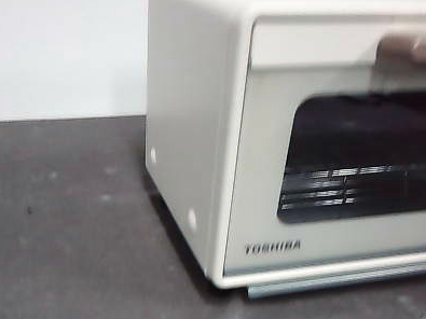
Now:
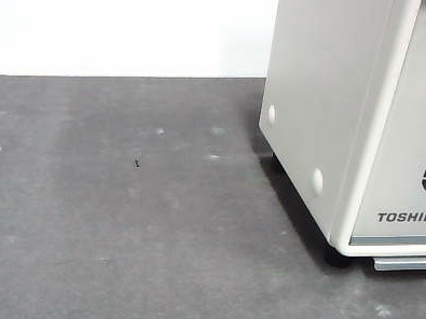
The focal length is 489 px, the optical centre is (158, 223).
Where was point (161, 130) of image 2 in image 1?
[54, 174]
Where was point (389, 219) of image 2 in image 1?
[255, 250]
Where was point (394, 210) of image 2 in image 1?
[258, 242]
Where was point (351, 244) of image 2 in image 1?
[224, 276]
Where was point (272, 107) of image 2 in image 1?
[153, 149]
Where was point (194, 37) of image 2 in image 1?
[83, 80]
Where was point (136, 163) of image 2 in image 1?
[28, 210]
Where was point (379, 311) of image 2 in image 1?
out of view
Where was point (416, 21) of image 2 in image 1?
[246, 84]
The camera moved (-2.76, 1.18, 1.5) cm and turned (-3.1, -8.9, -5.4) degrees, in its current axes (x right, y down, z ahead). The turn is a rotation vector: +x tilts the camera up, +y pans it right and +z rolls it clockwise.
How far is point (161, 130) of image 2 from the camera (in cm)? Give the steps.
Match in image 1: (54, 174)
Lens distortion: small
Corrected for the turn = (54, 174) rotated by (3.1, 8.9, 5.4) degrees = (137, 142)
Disparity in x = 137 - 161 = -24 px
Pixels from centre = 137 - 158 = -21 px
Depth = (focal length × move right - pixels from centre × move ahead) / disparity = (489 × (-2.76) - (-21) × 1.5) / (-24) = (-1349.64 - (-31.5)) / (-24) = -1318.14 / (-24) = 54.9 cm
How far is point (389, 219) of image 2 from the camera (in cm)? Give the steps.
Match in image 1: (255, 250)
Lens distortion: small
Corrected for the turn = (255, 250) rotated by (3.1, 8.9, 5.4) degrees = (335, 237)
Disparity in x = 335 - 389 = -54 px
Pixels from centre = 335 - 158 = 177 px
Depth = (focal length × move right - pixels from centre × move ahead) / disparity = (489 × (-2.76) - 177 × 1.5) / (-54) = (-1349.64 - 265.5) / (-54) = -1615.14 / (-54) = 29.9 cm
